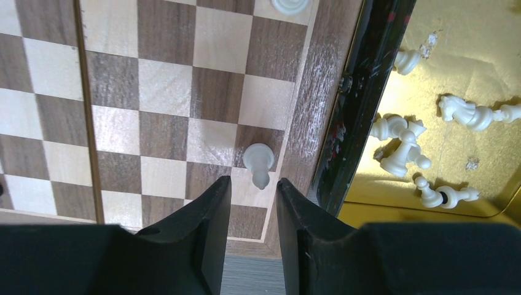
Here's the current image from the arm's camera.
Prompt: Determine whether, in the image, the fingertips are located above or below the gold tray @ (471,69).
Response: below

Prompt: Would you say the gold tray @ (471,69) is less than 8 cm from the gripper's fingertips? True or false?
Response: false

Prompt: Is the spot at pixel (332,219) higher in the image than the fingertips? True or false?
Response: false

